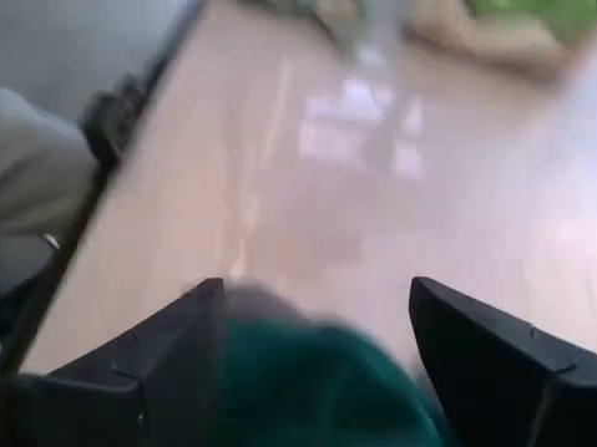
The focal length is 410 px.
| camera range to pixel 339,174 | 40 cm |
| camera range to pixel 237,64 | 47 cm |
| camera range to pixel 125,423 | 5 cm |
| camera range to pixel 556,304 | 36 cm |
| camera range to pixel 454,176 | 42 cm |
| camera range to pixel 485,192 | 41 cm |
